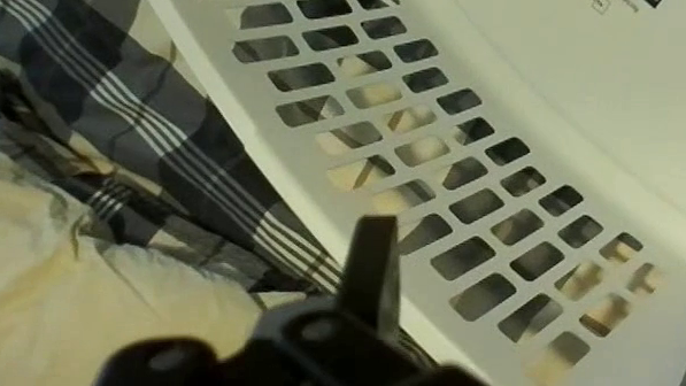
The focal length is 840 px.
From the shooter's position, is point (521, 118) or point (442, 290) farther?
point (521, 118)

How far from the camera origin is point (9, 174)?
3.446 ft

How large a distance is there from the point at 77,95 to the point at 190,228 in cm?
23.0

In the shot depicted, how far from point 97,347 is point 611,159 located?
0.59 meters

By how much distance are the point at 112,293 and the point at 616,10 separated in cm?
61.3

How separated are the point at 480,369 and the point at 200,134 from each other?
0.52 meters

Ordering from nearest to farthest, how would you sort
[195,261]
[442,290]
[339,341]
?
[339,341]
[442,290]
[195,261]

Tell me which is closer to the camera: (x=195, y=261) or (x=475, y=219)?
(x=475, y=219)

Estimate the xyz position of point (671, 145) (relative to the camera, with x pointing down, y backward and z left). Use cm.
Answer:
(-3.8, -65.5, -26.7)

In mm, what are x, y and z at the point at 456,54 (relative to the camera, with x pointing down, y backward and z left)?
(-128, -768, -105)

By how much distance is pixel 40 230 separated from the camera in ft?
3.33

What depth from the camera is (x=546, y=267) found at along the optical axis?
2.139ft

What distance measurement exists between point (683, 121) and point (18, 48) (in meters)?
0.85

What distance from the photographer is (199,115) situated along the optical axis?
96.2 centimetres

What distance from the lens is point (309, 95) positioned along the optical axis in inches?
26.02

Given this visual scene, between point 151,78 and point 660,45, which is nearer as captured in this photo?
point 660,45

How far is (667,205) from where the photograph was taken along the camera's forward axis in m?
0.67

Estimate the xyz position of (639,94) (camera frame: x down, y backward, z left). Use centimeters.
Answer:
(-8.0, -66.6, -24.4)

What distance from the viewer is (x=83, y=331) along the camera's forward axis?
0.97 metres

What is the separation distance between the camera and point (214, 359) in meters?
0.12

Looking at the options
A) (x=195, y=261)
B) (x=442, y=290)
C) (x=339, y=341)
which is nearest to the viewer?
(x=339, y=341)

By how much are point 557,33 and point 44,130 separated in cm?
69.1

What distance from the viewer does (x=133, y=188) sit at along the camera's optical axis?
103.4cm
